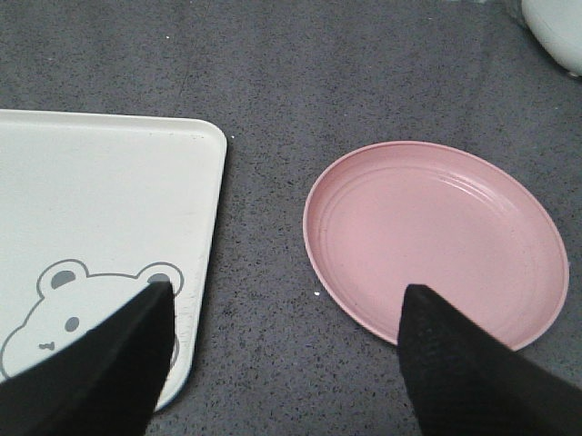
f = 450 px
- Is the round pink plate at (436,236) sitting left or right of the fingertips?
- Hmm, right.
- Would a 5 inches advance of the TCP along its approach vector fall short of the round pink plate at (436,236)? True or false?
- true
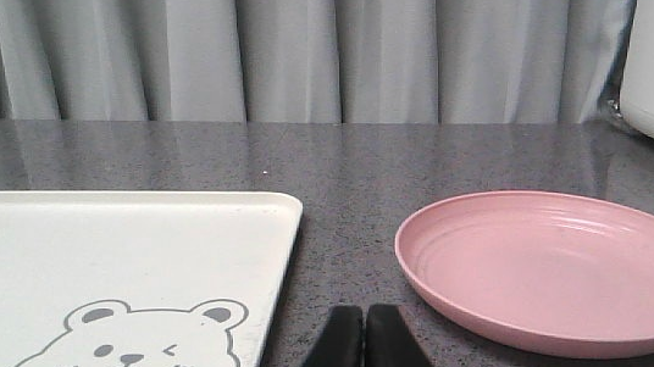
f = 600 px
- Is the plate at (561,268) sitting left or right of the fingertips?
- Hmm, right.
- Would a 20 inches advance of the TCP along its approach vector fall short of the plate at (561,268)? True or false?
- false
